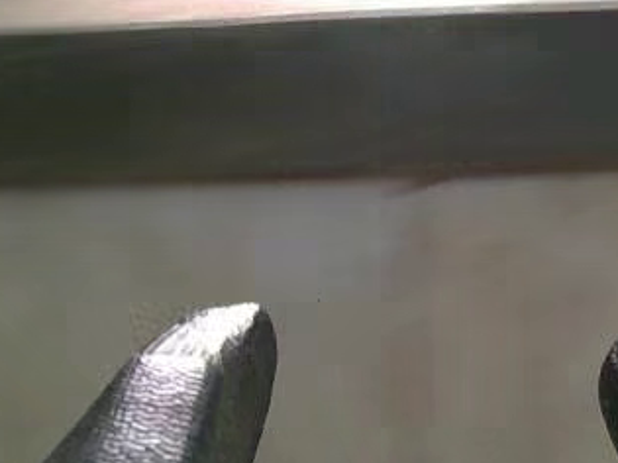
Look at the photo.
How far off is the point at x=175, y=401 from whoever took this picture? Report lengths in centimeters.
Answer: 7.2 cm
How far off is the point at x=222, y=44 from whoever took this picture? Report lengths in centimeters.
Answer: 38.4 cm
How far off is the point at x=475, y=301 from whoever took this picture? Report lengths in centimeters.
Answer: 45.5 cm
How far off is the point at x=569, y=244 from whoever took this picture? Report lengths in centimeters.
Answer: 42.9 cm
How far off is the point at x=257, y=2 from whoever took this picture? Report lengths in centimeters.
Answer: 41.3 cm
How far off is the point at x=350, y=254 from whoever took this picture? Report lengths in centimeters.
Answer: 44.8 cm
